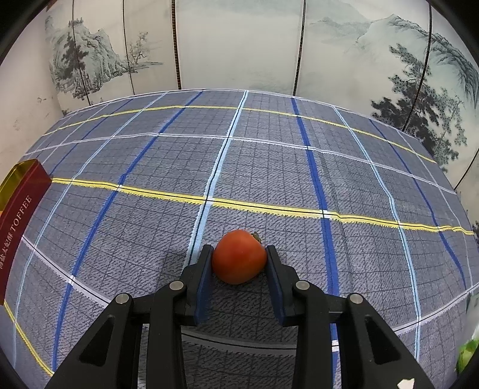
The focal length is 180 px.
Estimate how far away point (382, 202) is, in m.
0.161
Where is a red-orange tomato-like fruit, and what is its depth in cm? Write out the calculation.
Position in the image: (238, 259)
Opposite edges: (219, 241), (255, 276)
Apparent size = √((255 − 219)² + (276 − 241)²) = 50 px
True size ≈ 2.9 cm
Distance from the camera = focal length × true size / apparent size = 180 × 2.9 / 50 = 10.4 cm
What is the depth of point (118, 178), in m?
0.176
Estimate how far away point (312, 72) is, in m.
0.521
